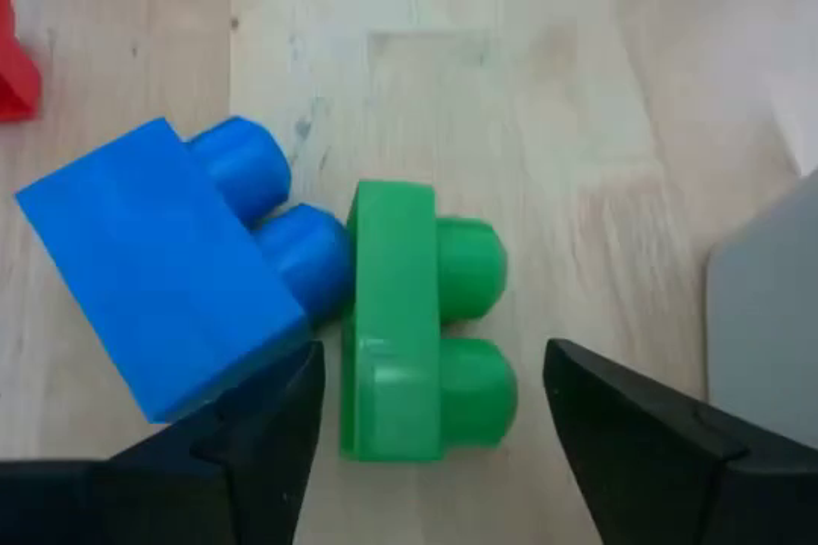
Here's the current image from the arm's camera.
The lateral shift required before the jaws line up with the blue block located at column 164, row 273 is 5.8 cm to the left.
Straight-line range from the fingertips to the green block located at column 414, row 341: 0.8 cm.
